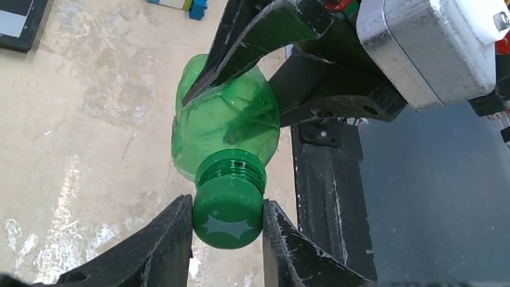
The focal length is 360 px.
- For a two-finger grasp, how wide is the green cap, in meters? Digits only.
= 0.027
- How far apart are the green cap seen at [227, 218] and the green bottle seen at [227, 129] in real space, point to point, in meters? Digits only.
= 0.054
